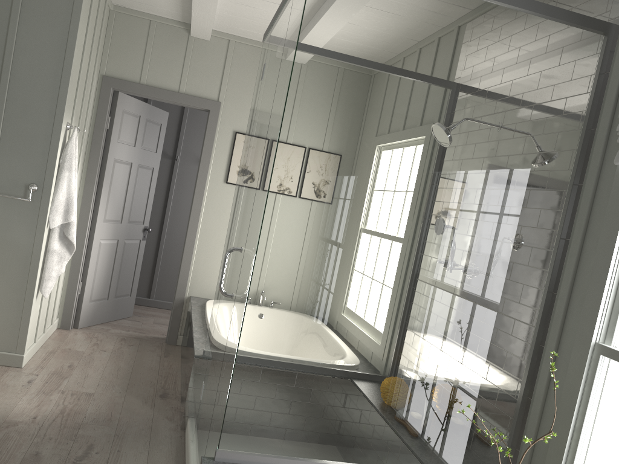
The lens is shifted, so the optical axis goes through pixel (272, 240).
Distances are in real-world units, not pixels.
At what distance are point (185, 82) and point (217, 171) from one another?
0.81 m

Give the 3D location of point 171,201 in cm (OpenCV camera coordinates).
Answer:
(-112, -43, 597)

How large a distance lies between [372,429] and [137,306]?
4.30 metres

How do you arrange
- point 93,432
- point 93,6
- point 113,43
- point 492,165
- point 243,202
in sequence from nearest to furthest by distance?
point 492,165, point 243,202, point 93,432, point 93,6, point 113,43

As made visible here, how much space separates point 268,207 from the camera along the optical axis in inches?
75.5

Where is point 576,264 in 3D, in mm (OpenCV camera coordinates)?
(1148, 90, 2016)

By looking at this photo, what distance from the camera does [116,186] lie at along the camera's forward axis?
4.80 metres

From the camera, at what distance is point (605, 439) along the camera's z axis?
1777 mm

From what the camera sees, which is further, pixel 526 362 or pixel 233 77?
pixel 233 77

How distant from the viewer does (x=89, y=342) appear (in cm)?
443

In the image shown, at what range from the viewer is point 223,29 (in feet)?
14.8

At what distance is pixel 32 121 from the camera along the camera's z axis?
3.48 metres

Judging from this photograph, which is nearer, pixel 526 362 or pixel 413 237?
pixel 413 237

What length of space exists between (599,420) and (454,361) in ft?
1.66

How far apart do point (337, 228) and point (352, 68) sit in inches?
22.7

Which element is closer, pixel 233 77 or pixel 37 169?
pixel 37 169

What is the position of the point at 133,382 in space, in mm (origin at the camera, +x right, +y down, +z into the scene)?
(-979, 999, 3764)

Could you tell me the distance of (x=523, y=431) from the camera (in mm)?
2141

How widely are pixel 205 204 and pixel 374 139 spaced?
294 cm

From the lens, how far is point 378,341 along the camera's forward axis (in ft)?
6.70

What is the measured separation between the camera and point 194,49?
15.0ft

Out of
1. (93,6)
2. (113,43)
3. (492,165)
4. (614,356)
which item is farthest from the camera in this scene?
(113,43)

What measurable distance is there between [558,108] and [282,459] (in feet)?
5.61
